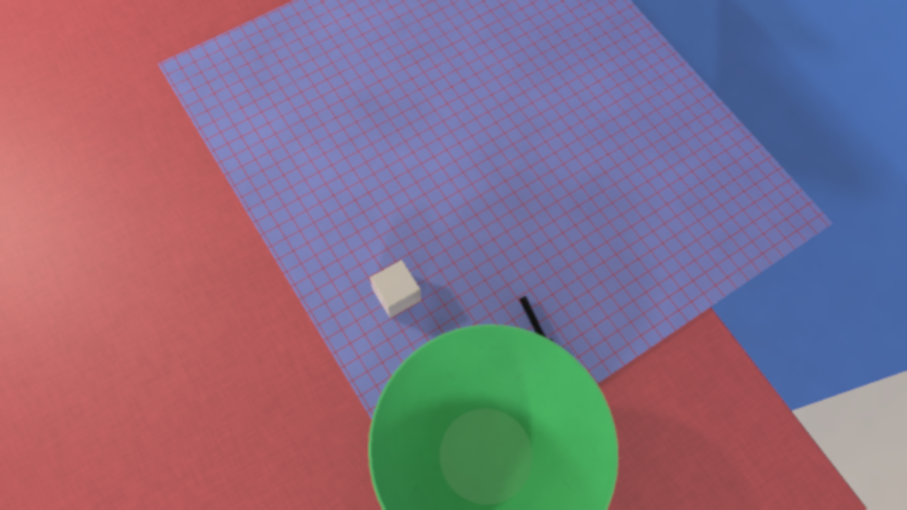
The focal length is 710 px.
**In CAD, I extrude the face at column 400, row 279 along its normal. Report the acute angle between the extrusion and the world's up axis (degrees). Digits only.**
0

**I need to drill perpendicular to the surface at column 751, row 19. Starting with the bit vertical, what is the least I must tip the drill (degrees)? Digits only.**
90

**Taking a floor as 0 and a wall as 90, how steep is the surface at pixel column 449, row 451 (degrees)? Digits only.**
0

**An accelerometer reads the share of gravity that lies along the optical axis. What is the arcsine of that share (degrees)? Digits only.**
68

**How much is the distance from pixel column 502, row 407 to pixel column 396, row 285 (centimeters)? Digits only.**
10

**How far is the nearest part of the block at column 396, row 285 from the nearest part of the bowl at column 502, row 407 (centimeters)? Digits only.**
5

